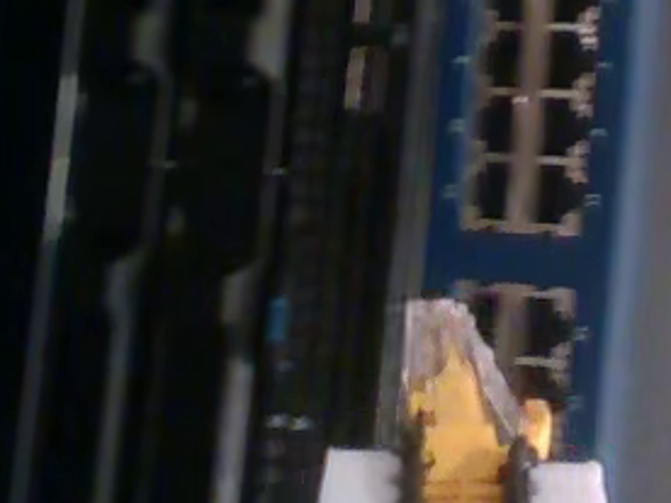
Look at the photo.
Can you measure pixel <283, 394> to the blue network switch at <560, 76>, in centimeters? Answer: 9.0 centimeters
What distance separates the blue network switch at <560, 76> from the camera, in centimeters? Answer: 30.8 centimeters
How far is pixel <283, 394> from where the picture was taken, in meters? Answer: 0.319 meters
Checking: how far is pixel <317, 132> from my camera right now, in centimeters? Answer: 31.9 centimeters
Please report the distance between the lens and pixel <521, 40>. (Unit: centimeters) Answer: 31.1 centimeters
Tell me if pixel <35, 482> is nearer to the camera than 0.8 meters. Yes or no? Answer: Yes
